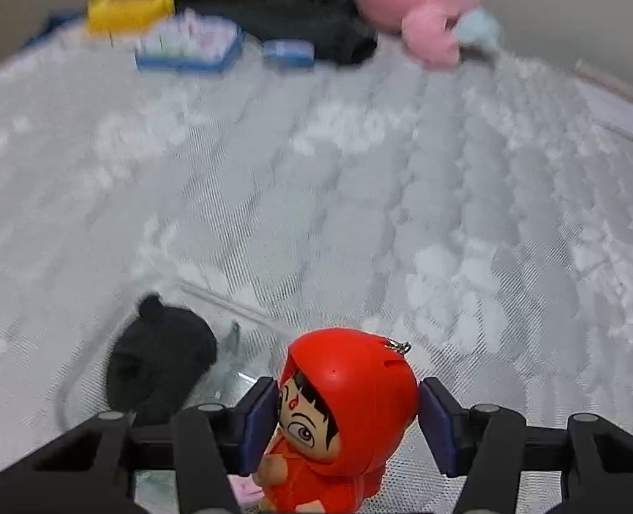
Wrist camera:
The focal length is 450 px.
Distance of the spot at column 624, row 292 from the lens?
45.1 centimeters
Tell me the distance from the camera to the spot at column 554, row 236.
49.5 centimeters
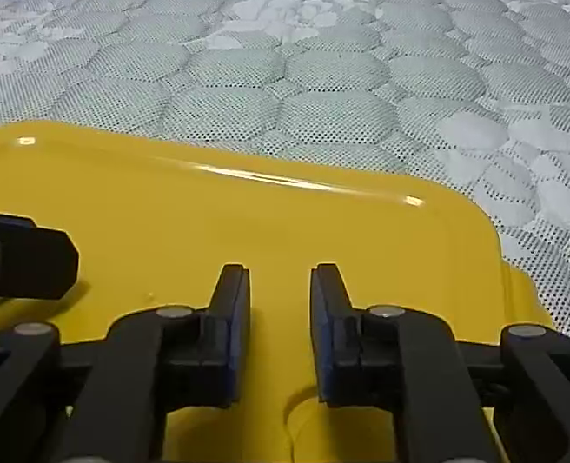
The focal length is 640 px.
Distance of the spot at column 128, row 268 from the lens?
16.3 centimeters
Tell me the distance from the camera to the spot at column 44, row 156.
20.0 centimeters
